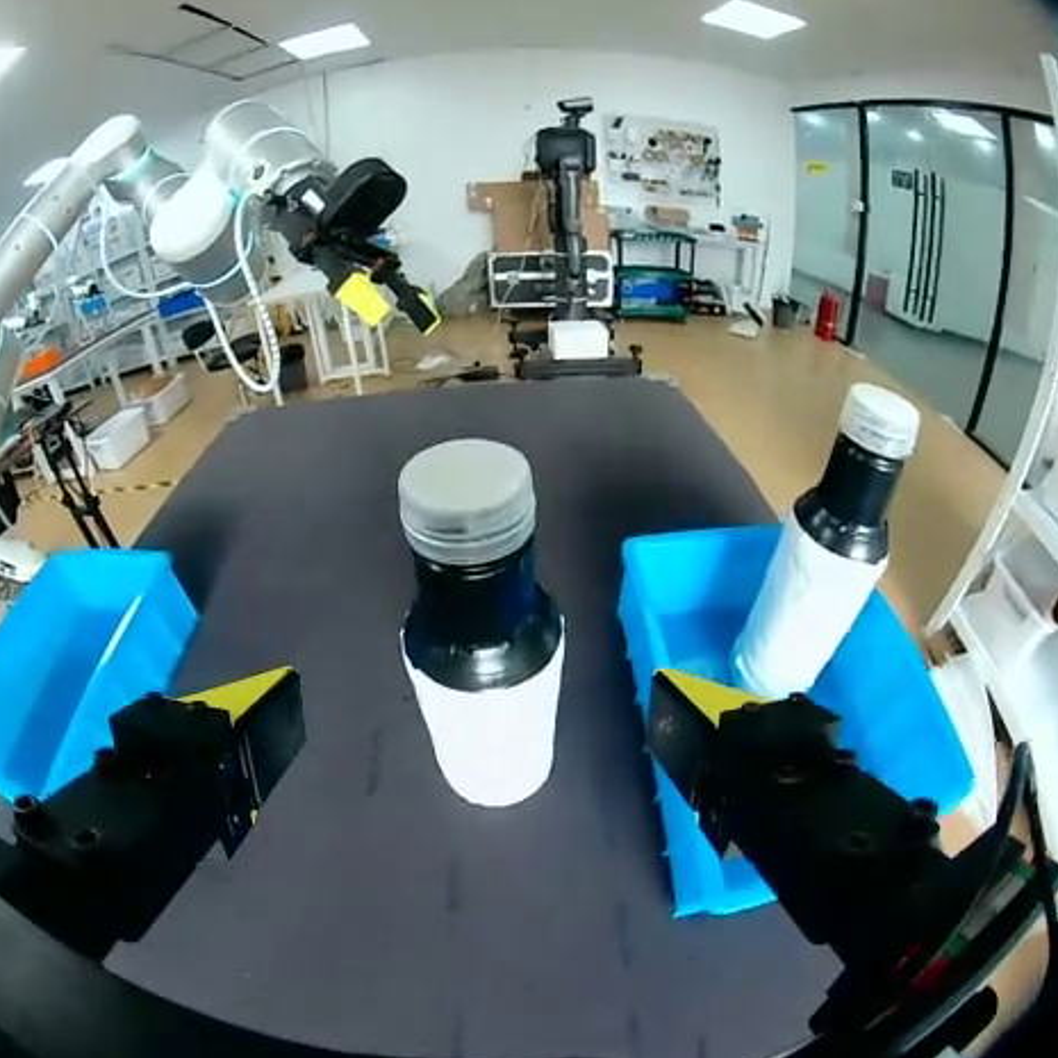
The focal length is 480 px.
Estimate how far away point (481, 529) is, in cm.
13.0
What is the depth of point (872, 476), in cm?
16.6
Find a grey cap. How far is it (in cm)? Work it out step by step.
Pixel: (465, 490)
Edges: (399, 502), (533, 502)
Size in pixels = 533 - 399 = 134 px
Physical size ~ 3.8 cm
Distance = focal length * physical size / size in pixels = 480 * 3.8 / 134 = 13.6 cm
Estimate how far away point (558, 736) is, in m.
0.267
